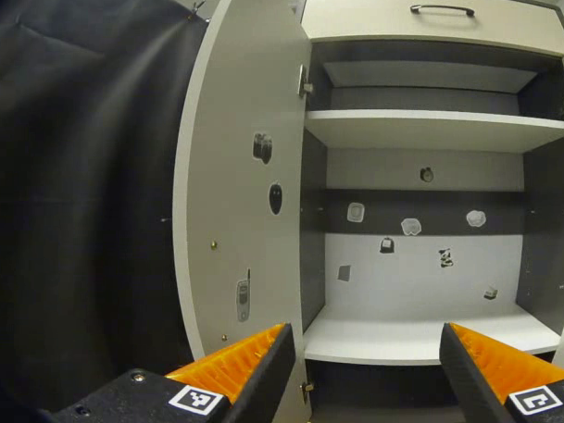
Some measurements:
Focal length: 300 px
The distance between the lens and the shoe cabinet at 430,129 is 44.8 centimetres.
Going straight from the shoe cabinet at 430,129 to the dark handle at 441,7 covers 25.8 centimetres.
The depth gap between the dark handle at 441,7 and the farther spot at pixel 145,291 is 37.6 centimetres.
Between the spot at pixel 338,175 and the spot at pixel 194,80, the more distant from the lens is the spot at pixel 338,175.
From the viewpoint of this photo, the spot at pixel 253,352 is 12.8 centimetres away.
The scene depth at the spot at pixel 379,269 is 66.7 centimetres.
Ranking the spot at pixel 238,389 and the spot at pixel 560,323 by depth, the farther comes out as the spot at pixel 560,323.
